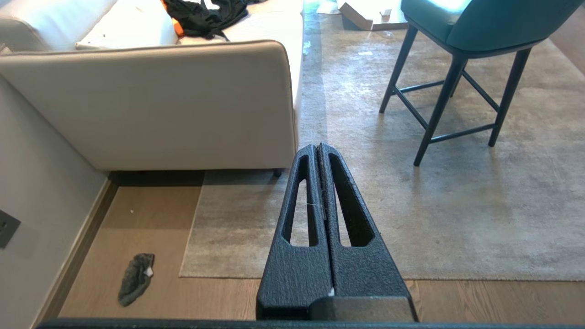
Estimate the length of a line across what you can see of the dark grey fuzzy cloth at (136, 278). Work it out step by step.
True span ≈ 9.8 cm
Edges: (124, 275), (149, 283)
Apparent span = sqrt((149 - 124)^2 + (283 - 275)^2) = 26 px
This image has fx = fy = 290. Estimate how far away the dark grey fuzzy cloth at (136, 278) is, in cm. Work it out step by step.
Distance = focal length * true span / apparent span = 290 * 9.8 / 26 = 109.3 cm
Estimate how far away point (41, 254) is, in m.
0.99
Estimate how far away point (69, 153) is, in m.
1.10
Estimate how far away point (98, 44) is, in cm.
88.2
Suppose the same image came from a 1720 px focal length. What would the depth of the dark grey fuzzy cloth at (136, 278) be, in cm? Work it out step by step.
Distance = focal length * true span / apparent span = 1720 * 9.8 / 26 = 648.3 cm
